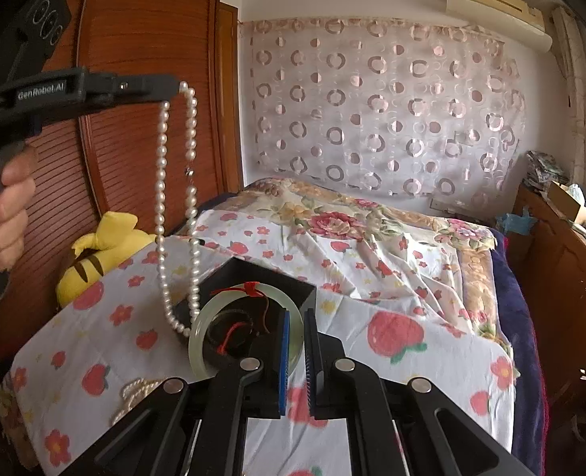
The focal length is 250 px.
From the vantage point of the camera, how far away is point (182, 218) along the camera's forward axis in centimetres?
111.4

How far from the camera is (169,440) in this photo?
41mm

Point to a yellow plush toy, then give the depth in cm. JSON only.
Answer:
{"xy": [97, 249], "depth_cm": 58.3}

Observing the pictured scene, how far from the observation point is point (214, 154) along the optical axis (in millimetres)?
1235

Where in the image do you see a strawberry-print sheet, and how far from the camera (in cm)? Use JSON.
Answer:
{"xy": [398, 345], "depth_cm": 26.1}

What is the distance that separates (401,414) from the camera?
0.188 ft

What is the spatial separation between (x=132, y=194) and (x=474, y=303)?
131.4 centimetres

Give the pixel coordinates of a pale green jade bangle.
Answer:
[198, 338]

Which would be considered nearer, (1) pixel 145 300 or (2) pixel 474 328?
(1) pixel 145 300

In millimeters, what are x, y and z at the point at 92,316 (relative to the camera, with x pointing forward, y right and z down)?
(287, -329, 120)

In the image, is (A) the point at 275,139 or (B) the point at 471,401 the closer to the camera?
(B) the point at 471,401

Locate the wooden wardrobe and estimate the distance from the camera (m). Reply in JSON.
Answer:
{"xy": [137, 118], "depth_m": 0.743}

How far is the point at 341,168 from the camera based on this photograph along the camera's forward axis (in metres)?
1.974

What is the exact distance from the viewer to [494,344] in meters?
0.234

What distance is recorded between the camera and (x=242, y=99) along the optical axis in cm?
197.6

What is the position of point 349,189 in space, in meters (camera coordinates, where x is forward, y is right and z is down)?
(2.035, 0.475, -0.419)

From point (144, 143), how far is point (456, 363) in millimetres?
1137

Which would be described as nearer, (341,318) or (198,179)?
(341,318)

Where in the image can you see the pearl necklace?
[162, 209]

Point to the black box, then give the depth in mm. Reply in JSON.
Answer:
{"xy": [301, 295], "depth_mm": 283}

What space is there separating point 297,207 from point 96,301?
98.2 cm

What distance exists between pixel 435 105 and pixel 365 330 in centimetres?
182.7

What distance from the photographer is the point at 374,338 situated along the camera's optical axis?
273mm
